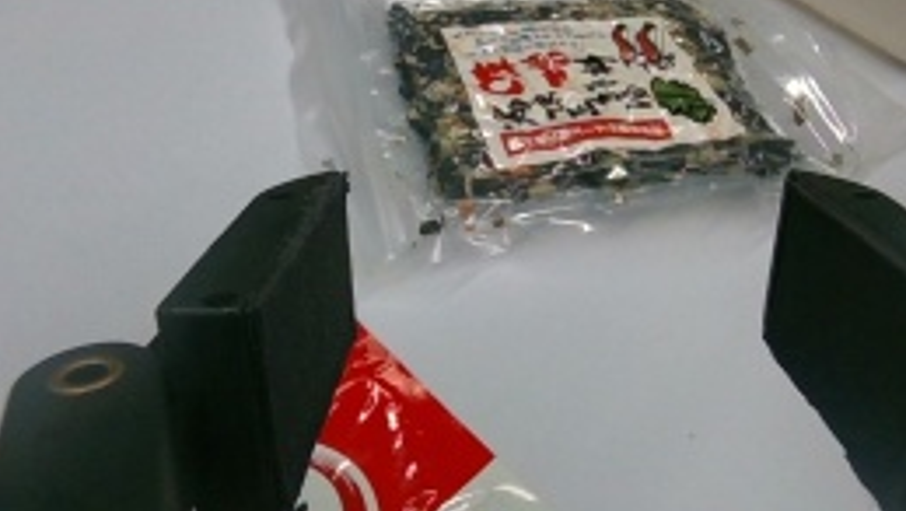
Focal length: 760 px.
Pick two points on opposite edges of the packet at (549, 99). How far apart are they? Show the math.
Real size ≈ 26.4 cm
Endpoints: (302, 126), (841, 69)
Size in pixels = √((841 - 302)² + (126 - 69)²) = 542 px
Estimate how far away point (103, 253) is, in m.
0.277
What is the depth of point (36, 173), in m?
0.297
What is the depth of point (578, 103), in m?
0.345
